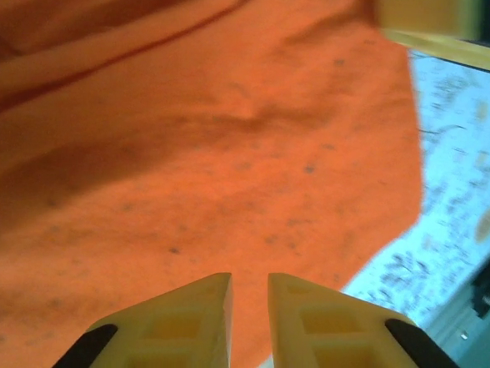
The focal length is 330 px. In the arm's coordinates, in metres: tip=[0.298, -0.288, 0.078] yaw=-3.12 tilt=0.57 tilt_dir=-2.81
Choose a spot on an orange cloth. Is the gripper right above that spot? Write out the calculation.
Orange cloth: pixel (184, 134)
Where the gripper would land: (187, 222)
Gap right in the image ~ 0.001 m
Gap up in the image ~ 0.037 m
Image right, in the arm's axes = (cos(yaw), sin(yaw)) = (cos(-3.12), sin(-3.12)) = (-1.000, -0.022)
Image up, in the arm's axes = (-sin(yaw), cos(yaw)) = (0.022, -1.000)
Move = gap right * image right + gap up * image up = 0.001 * (-1.000, -0.022) + 0.037 * (0.022, -1.000) = (0.000, -0.037) m
Target = tip + move = (0.298, -0.288) + (0.000, -0.037) = (0.298, -0.325) m
Length of the move = sqrt(0.000**2 + (-0.037)**2) = 0.037 m
Lined up (within 0.02 m)? 0.037 >= 0.02, so no
